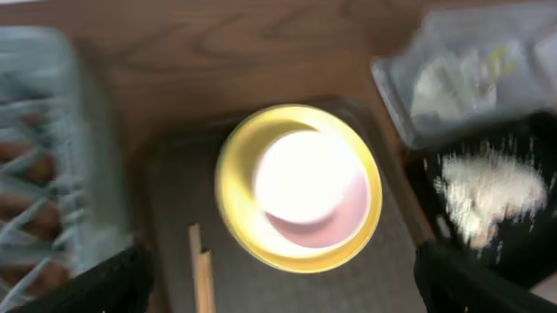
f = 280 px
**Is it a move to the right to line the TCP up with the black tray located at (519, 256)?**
yes

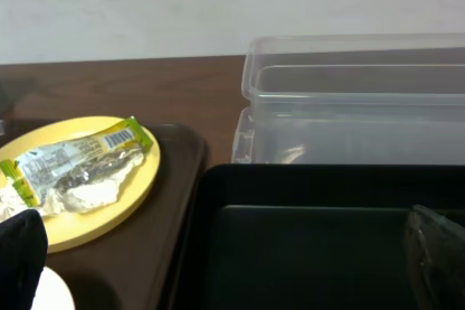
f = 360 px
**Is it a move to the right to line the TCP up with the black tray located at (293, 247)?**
yes

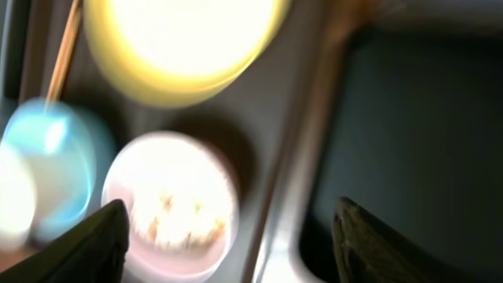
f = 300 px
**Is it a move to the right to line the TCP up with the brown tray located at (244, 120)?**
yes

